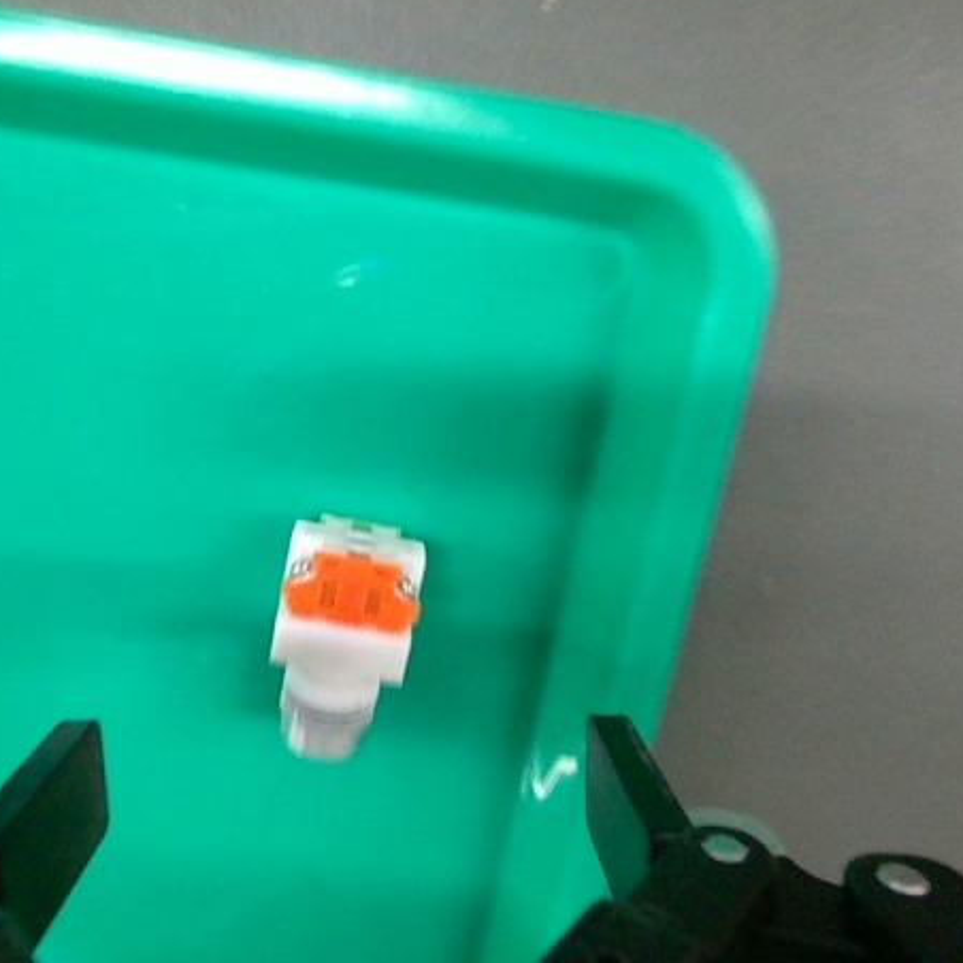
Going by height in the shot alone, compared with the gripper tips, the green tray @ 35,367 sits higher.
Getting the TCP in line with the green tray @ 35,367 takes 9.1 cm to the left and 8.2 cm up.
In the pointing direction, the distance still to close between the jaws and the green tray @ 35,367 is 7.1 cm.
